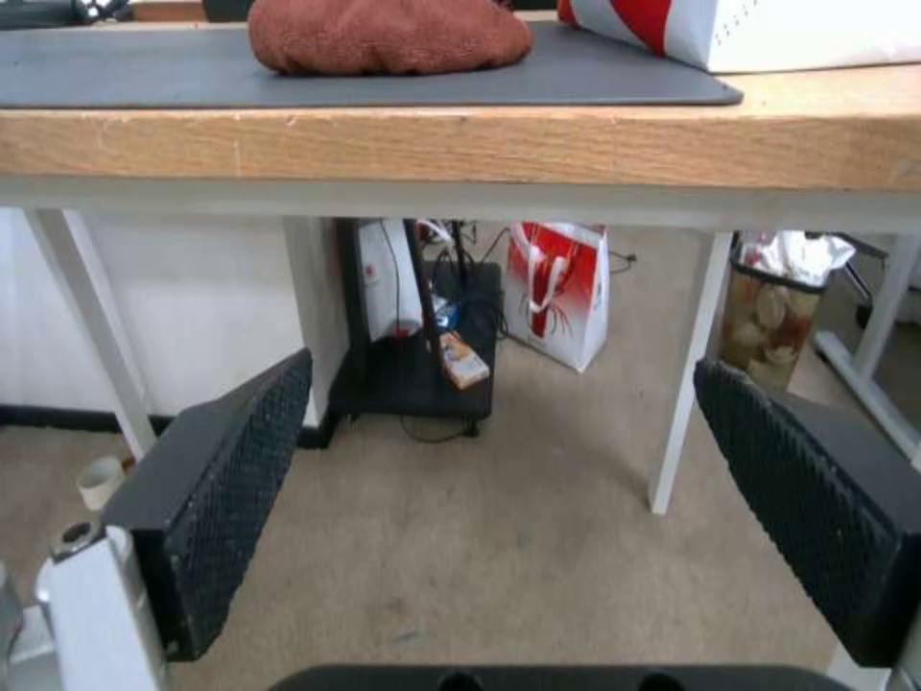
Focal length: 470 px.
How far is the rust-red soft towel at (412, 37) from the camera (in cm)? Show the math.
True span ≈ 15.5 cm
Endpoints: (249, 37), (531, 37)
Span in the image = 531 - 249 = 282 px
Depth = focal length * true span / span in the image = 470 * 15.5 / 282 = 25.8 cm
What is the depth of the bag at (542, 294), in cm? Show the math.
True span ≈ 29.9 cm
Endpoints: (504, 293), (607, 298)
Span in the image = sqrt((607 - 504)^2 + (298 - 293)^2) = 103 px
Depth = focal length * true span / span in the image = 470 * 29.9 / 103 = 136.4 cm
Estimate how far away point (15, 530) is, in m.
1.05
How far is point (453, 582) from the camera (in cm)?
92.5
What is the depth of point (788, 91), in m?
0.20
